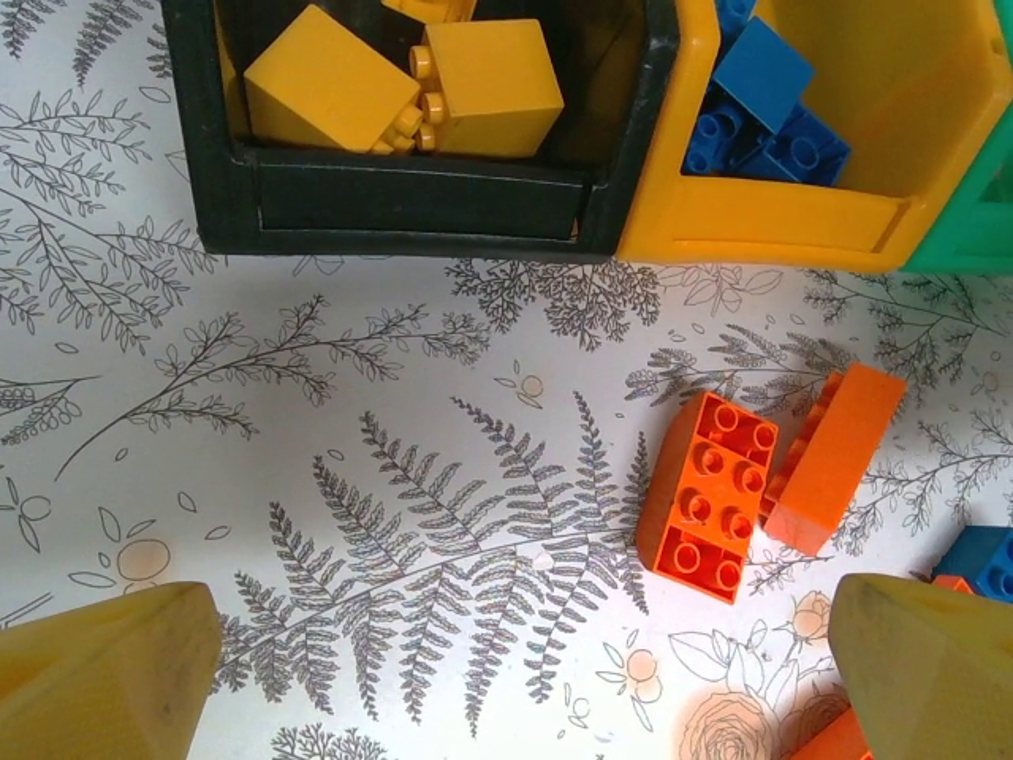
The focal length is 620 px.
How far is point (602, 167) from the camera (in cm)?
17.8
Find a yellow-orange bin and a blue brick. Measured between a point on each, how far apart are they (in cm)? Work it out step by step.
Yellow-orange bin: at (912, 83), depth: about 21.6 cm
Blue brick: at (762, 72), depth: about 22.2 cm
Difference in the image plane: about 5.2 cm
Depth difference = 22.2 - 21.6 = 0.6 cm
Distance = sqrt(difference in the image plane^2 + depth difference^2) = sqrt(5.2^2 + 0.6^2) = 5.2 cm
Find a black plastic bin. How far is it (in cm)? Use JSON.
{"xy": [265, 198], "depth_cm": 15.8}
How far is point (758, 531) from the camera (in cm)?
22.7
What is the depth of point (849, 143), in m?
0.242
